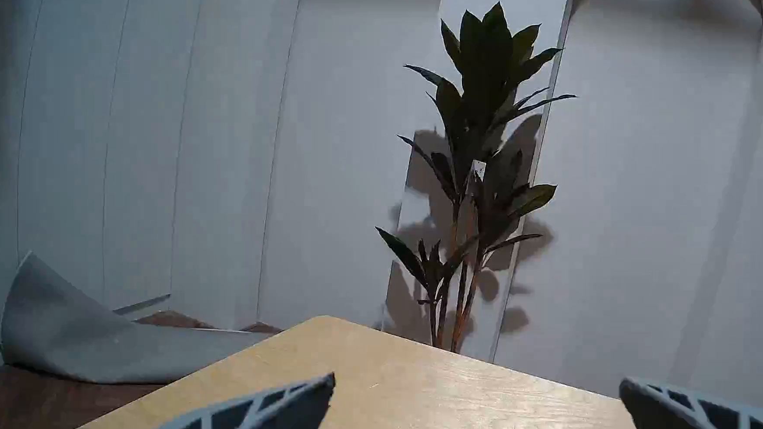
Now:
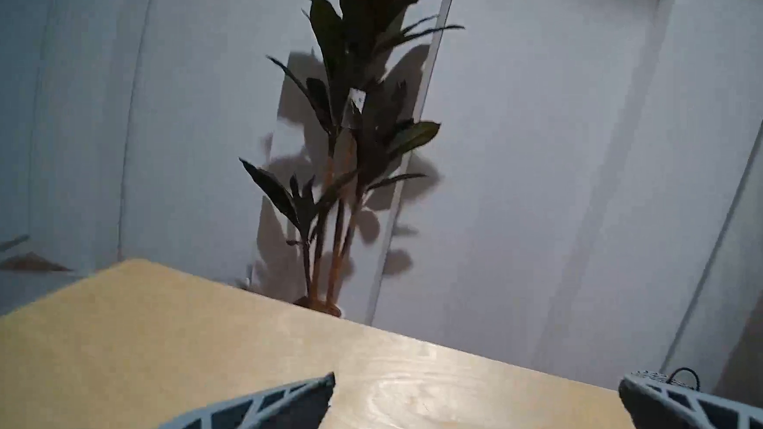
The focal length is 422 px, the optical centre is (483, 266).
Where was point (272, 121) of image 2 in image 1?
[401, 192]
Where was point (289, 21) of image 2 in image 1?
[415, 103]
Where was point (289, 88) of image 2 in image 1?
[416, 162]
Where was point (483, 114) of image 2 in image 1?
[594, 174]
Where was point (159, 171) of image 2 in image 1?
[297, 239]
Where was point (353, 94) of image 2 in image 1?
[476, 165]
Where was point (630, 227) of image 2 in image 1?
[753, 278]
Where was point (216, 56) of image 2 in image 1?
[347, 137]
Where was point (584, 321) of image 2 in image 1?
[709, 378]
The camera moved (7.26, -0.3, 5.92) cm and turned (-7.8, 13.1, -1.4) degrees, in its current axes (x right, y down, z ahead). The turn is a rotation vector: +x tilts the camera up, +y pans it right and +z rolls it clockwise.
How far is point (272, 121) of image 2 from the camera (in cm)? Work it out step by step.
In image 1: (401, 192)
Lens distortion: too large to triangulate
Depth by eye ~ 168.3 cm
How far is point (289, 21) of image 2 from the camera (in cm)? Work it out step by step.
In image 1: (415, 103)
Lens distortion: too large to triangulate
Depth by eye ~ 156.8 cm
